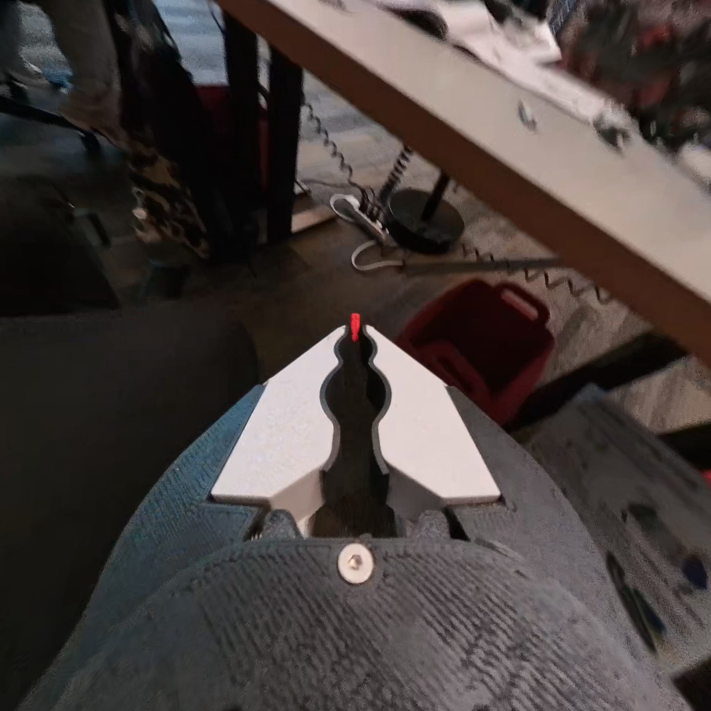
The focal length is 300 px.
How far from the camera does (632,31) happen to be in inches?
15.66

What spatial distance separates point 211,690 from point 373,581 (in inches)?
0.95

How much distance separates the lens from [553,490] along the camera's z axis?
6.5 cm

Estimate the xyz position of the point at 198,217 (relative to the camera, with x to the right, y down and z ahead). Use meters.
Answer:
(-0.403, -0.354, 0.765)

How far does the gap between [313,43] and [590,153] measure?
0.277 meters

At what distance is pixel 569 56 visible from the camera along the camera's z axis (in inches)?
17.62

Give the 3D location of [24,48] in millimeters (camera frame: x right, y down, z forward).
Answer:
(-1527, -1414, 1375)

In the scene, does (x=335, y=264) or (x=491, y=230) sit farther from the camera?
(x=491, y=230)

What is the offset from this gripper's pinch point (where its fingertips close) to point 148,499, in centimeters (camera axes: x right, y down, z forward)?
(-4.4, 4.5, -8.9)

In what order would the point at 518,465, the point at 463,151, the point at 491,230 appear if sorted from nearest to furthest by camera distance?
the point at 518,465, the point at 463,151, the point at 491,230

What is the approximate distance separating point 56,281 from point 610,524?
0.595 metres

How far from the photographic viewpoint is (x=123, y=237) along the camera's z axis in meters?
0.986

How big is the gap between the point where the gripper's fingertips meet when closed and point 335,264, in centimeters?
107.2

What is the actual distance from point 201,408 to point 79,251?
18.0 cm

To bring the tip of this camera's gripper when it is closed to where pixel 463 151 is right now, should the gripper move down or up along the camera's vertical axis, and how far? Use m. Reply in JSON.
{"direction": "up", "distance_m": 0.147}

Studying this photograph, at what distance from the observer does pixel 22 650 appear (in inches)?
6.17

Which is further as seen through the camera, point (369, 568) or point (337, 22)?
point (337, 22)

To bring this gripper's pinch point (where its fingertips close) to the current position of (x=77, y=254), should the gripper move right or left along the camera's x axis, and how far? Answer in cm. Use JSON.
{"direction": "left", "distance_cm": 24.7}

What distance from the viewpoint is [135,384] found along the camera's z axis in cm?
24.9

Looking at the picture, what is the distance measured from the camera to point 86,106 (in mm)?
1031

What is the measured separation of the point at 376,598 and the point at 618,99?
0.686 m

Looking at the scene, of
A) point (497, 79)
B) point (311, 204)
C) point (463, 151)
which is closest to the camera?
point (463, 151)

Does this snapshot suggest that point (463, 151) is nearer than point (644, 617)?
Yes

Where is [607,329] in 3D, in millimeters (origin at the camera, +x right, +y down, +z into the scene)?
(1158, -120, 1373)

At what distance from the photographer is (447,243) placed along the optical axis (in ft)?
4.281

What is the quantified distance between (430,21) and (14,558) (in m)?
0.626

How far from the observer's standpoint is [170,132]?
617 mm
